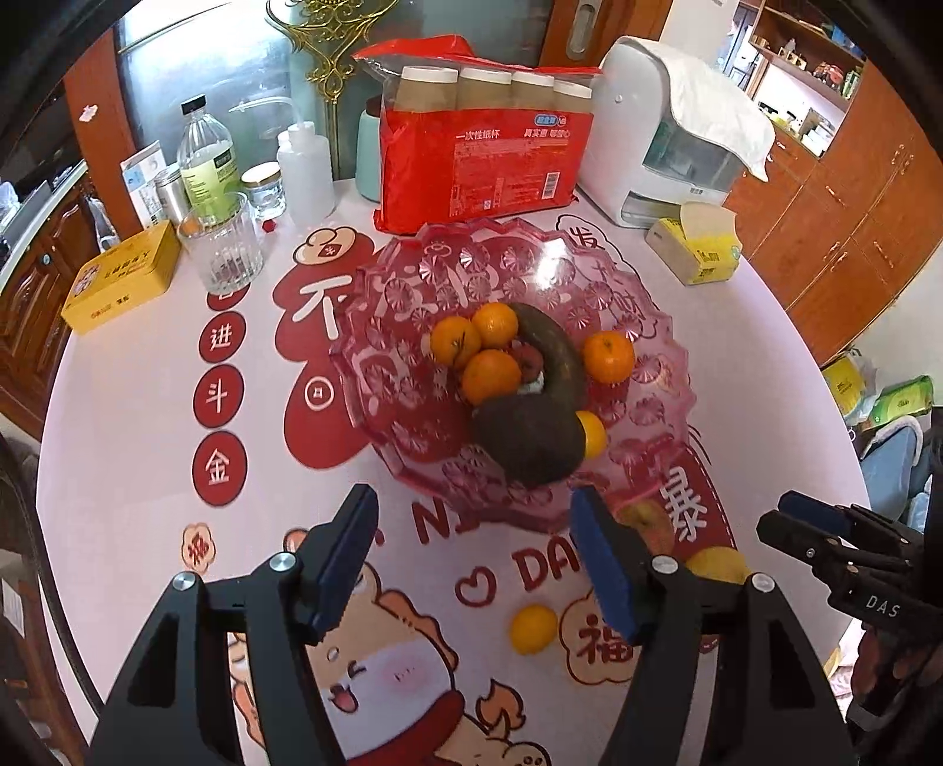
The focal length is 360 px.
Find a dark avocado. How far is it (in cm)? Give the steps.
Pixel: (531, 439)
Endpoints: (485, 451), (581, 423)
Span in the image = sqrt((581 - 485)**2 + (451 - 423)**2) = 100 px
Actual span ~ 6.2 cm
Distance = focal length * actual span / span in the image = 360 * 6.2 / 100 = 22.3 cm
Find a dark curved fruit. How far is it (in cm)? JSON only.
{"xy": [557, 348], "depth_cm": 29.3}
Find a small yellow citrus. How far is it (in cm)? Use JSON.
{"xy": [532, 629], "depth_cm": 19.6}
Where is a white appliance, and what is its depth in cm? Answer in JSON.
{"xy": [666, 130], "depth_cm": 30.8}
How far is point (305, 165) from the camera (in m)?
0.32
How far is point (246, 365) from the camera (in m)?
0.28
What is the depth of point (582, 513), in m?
0.10
